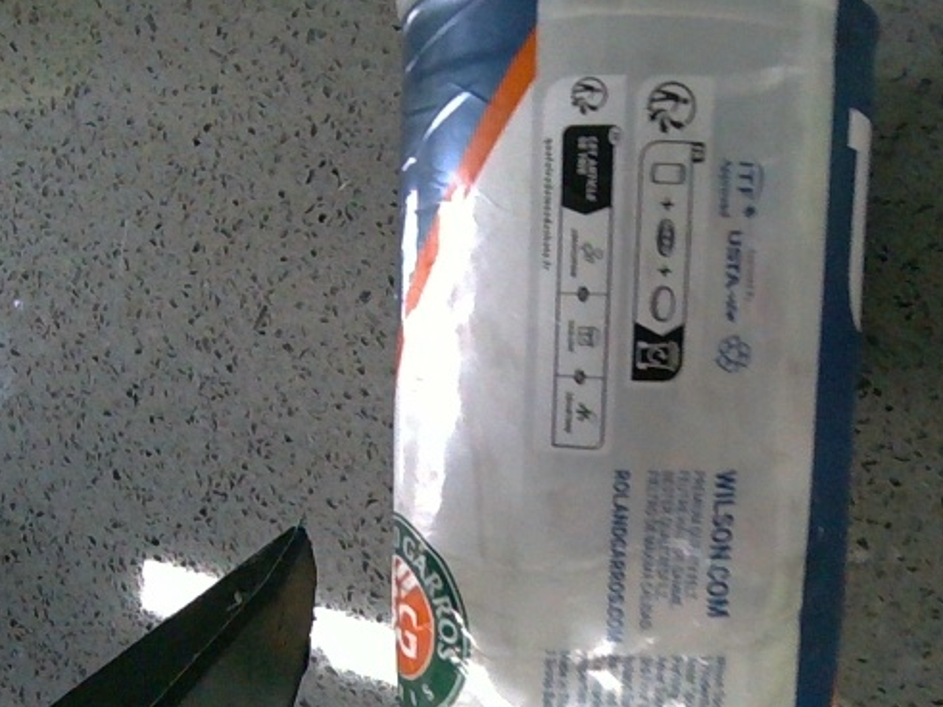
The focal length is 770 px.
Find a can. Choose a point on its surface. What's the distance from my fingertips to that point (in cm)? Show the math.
Where the fingertips would meet: at (615, 554), depth: about 10.0 cm
Can: at (638, 95), depth: about 8.8 cm
Ahead = object depth - fingertip depth = 8.8 - 10.0 = -1.2 cm
Right of the fingertips: about 0.2 cm
Down from the fingertips: about -5.6 cm
Total distance = sqrt(ahead^2 + right^2 + down^2) = sqrt((-1.2)^2 + 0.2^2 + (-5.6)^2) = 5.7 cm
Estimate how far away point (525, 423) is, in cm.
9.5
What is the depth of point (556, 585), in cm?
9.7
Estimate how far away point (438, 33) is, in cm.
9.6
